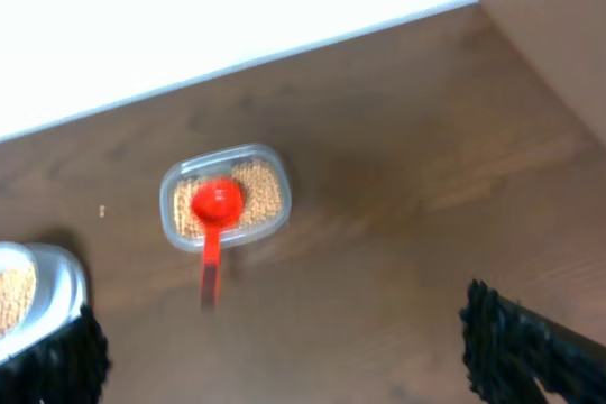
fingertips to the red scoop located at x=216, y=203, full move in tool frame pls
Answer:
left by 0.072 m, down by 0.124 m, forward by 0.344 m
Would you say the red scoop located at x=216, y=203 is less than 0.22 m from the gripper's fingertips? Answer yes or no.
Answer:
no
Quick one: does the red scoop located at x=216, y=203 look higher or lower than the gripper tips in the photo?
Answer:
higher
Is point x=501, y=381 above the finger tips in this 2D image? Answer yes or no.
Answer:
no
